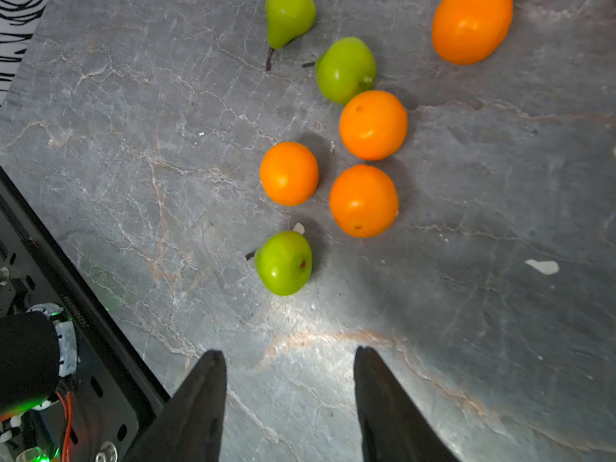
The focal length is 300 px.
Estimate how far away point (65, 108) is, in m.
0.284
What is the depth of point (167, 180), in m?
0.223
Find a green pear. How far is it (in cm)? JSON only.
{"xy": [290, 6], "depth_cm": 16.8}
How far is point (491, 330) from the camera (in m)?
0.136
